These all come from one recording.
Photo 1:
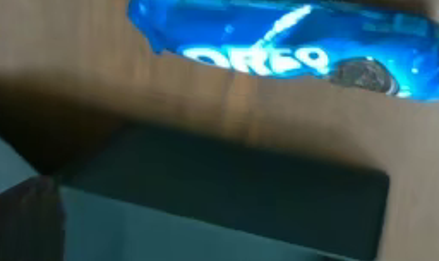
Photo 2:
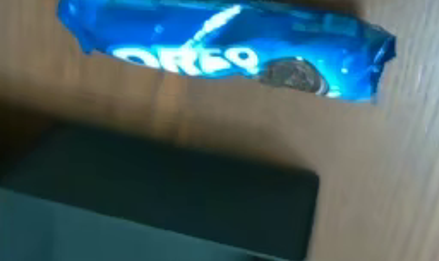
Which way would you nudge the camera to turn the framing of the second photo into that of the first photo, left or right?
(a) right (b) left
b

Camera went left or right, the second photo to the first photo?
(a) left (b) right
a

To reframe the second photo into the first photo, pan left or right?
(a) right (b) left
b

